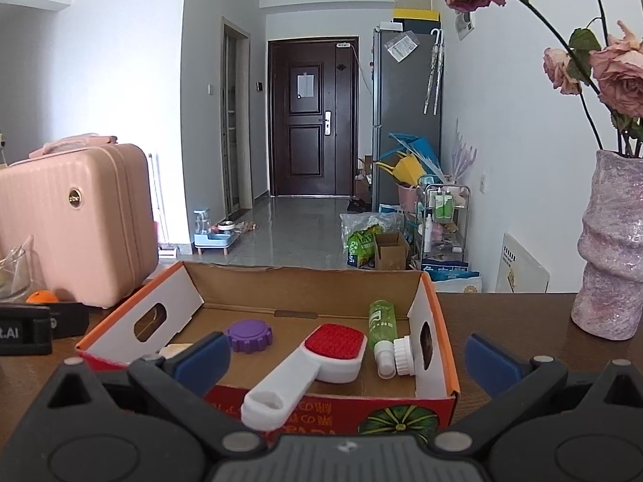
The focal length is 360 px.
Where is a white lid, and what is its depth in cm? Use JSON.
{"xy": [402, 350], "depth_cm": 34.1}
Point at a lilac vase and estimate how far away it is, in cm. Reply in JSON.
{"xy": [627, 221], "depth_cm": 33.3}
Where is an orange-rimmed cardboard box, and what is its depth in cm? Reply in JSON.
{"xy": [187, 302], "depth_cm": 44.4}
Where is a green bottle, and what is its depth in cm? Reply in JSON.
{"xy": [384, 335], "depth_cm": 37.9}
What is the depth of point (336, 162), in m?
4.605
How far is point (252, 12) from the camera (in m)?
3.523
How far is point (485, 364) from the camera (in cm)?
11.3
